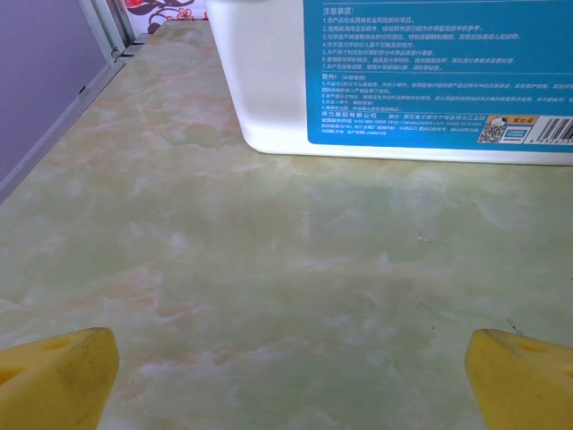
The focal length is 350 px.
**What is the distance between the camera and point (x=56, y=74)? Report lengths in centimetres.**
In camera coordinates, point (x=56, y=74) has a depth of 36.2cm.

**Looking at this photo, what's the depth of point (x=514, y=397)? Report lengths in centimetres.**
Looking through the camera, point (x=514, y=397) is about 7.5cm away.

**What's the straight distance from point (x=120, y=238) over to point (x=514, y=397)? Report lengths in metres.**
Measured point to point, point (x=120, y=238) and point (x=514, y=397) are 0.199m apart.

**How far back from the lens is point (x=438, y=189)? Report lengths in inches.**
Point (x=438, y=189) has a depth from the camera of 8.5in.

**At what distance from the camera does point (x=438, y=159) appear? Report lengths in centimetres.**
Looking through the camera, point (x=438, y=159) is about 22.4cm away.

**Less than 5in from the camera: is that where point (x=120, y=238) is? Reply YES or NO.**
NO

